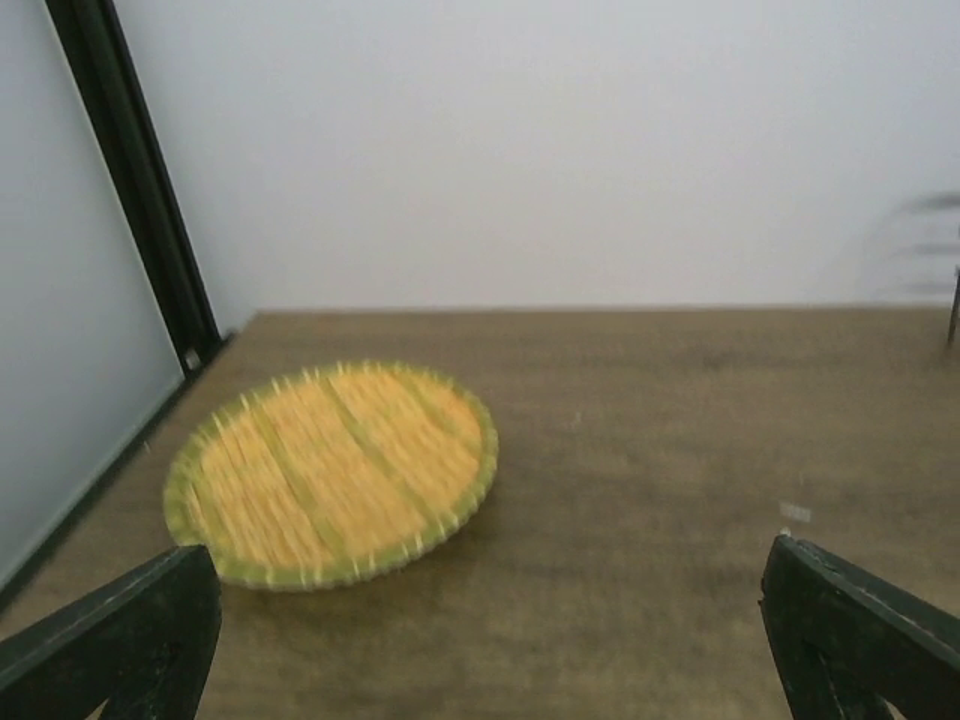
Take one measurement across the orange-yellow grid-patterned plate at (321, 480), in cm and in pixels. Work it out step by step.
Actual size ≈ 17.2 cm
Edge pixels: (170, 528), (491, 422)
Size in pixels = √((491 − 170)² + (528 − 422)²) = 338 px
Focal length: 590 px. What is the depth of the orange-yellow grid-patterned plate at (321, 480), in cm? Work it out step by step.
Depth = focal length × actual size / size in pixels = 590 × 17.2 / 338 = 30.0 cm
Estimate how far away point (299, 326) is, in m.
0.505
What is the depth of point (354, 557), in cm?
27.1
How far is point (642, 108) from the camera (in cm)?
42.1
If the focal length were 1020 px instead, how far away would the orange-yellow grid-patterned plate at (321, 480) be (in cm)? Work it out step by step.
Depth = focal length × actual size / size in pixels = 1020 × 17.2 / 338 = 51.9 cm
